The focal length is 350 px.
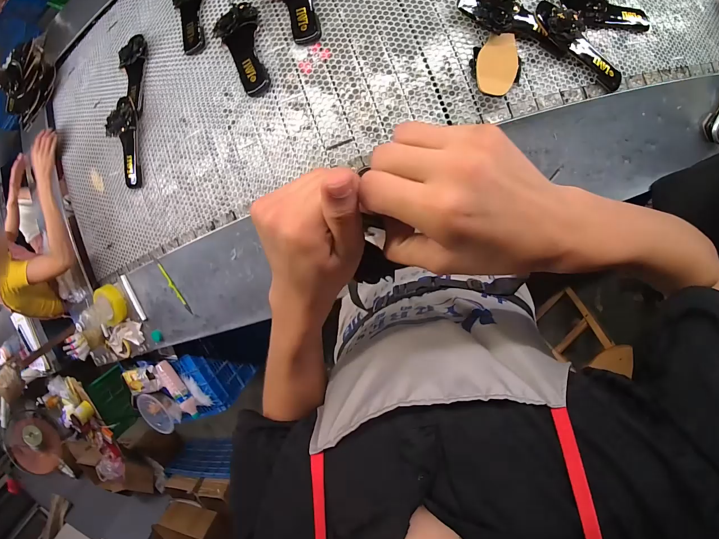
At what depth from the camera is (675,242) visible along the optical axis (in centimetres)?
20.3

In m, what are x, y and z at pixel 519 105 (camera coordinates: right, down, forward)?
(0.330, -0.340, 0.605)

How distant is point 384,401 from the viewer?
0.223 m

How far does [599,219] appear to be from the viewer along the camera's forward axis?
18.7 centimetres

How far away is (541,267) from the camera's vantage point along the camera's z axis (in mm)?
191

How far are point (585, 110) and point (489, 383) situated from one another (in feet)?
2.109

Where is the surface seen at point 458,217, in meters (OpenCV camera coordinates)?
(0.049, -0.026, 0.166)

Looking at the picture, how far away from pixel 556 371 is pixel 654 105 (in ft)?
2.419

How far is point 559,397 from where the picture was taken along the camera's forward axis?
0.629ft

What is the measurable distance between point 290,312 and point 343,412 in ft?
0.298

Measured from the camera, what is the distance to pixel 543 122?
22.68 inches

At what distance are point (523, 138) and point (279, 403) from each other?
63.0cm

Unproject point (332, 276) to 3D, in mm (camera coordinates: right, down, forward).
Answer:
(-18, 5, 230)

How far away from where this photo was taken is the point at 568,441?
6.36 inches

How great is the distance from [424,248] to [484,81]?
52.5 cm

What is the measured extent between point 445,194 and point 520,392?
13.9 centimetres

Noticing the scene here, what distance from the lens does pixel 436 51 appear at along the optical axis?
60.4 centimetres

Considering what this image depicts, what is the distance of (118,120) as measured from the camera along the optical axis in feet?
2.194
